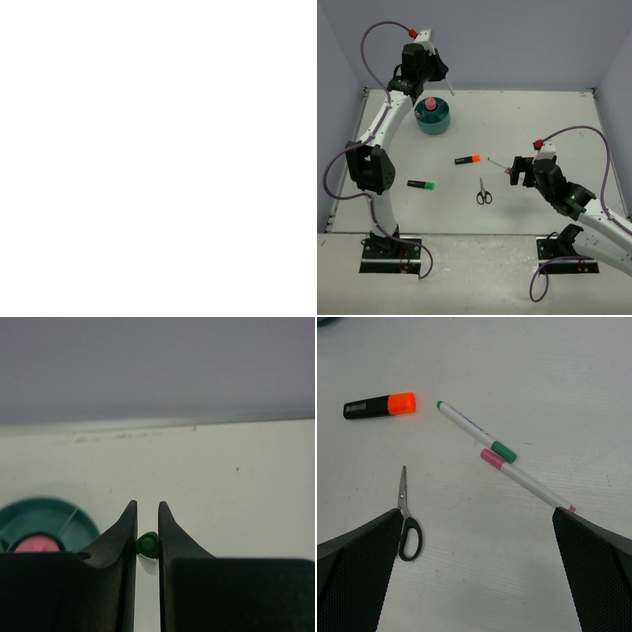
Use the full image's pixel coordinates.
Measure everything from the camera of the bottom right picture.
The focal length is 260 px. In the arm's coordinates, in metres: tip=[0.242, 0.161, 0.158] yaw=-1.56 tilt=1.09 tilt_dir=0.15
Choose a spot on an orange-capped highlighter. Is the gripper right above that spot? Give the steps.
Orange-capped highlighter: at (379, 405)
Where the gripper would land: (510, 519)
Gap right in the picture ≈ -0.167 m
Gap up in the picture ≈ 0.147 m
Picture right, in the arm's axes = (cos(yaw), sin(yaw)) = (cos(-1.56), sin(-1.56)) = (0.011, -1.000)
Picture up, in the arm's axes = (-sin(yaw), cos(yaw)) = (1.000, 0.011)
Move = gap right × picture right + gap up × picture up = -0.167 × (0.011, -1.000) + 0.147 × (1.000, 0.011) = (0.145, 0.169) m
New position = tip + move = (0.242, 0.161) + (0.145, 0.169) = (0.387, 0.330) m
Distance to move = √(0.145² + 0.169²) = 0.223 m
Lined up (within 0.02 m)? 0.223 ≥ 0.02, so no
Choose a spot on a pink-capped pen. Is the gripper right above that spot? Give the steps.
Pink-capped pen: at (527, 481)
Where the gripper would land: (510, 519)
Gap right in the picture ≈ 0.019 m
Gap up in the picture ≈ 0.041 m
Picture right, in the arm's axes = (cos(yaw), sin(yaw)) = (cos(-1.56), sin(-1.56)) = (0.011, -1.000)
Picture up, in the arm's axes = (-sin(yaw), cos(yaw)) = (1.000, 0.011)
Move = gap right × picture right + gap up × picture up = 0.019 × (0.011, -1.000) + 0.041 × (1.000, 0.011) = (0.041, -0.019) m
New position = tip + move = (0.242, 0.161) + (0.041, -0.019) = (0.283, 0.142) m
Distance to move = √(0.041² + (-0.019)²) = 0.045 m
Lined up (within 0.02 m)? 0.045 ≥ 0.02, so no
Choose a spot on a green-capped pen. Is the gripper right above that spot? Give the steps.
Green-capped pen: at (476, 432)
Where the gripper would land: (510, 519)
Gap right in the picture ≈ -0.040 m
Gap up in the picture ≈ 0.103 m
Picture right, in the arm's axes = (cos(yaw), sin(yaw)) = (cos(-1.56), sin(-1.56)) = (0.011, -1.000)
Picture up, in the arm's axes = (-sin(yaw), cos(yaw)) = (1.000, 0.011)
Move = gap right × picture right + gap up × picture up = -0.040 × (0.011, -1.000) + 0.103 × (1.000, 0.011) = (0.103, 0.041) m
New position = tip + move = (0.242, 0.161) + (0.103, 0.041) = (0.345, 0.202) m
Distance to move = √(0.103² + 0.041²) = 0.111 m
Lined up (within 0.02 m)? 0.111 ≥ 0.02, so no
